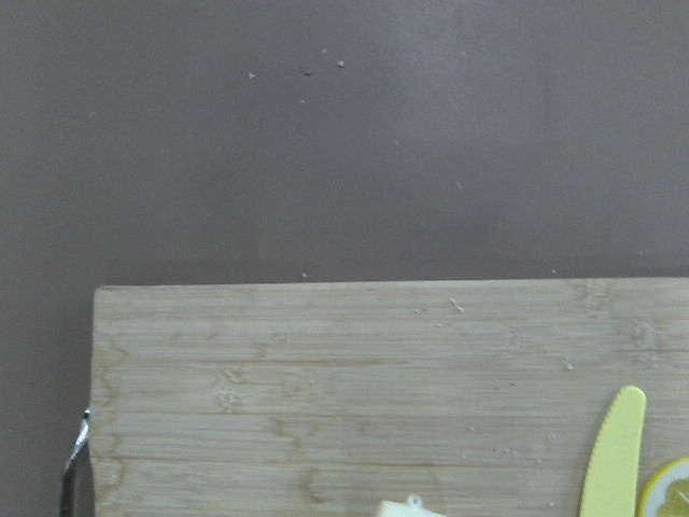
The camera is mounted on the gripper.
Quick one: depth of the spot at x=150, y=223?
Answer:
From the lens, the spot at x=150, y=223 is about 11 in away.
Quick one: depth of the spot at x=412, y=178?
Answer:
From the lens, the spot at x=412, y=178 is about 10 in away.
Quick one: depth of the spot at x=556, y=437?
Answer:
From the lens, the spot at x=556, y=437 is about 9 in away.
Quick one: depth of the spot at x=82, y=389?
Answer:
From the lens, the spot at x=82, y=389 is about 11 in away.
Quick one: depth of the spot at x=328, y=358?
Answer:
From the lens, the spot at x=328, y=358 is about 10 in away.
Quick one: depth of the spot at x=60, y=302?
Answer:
From the lens, the spot at x=60, y=302 is about 11 in away.
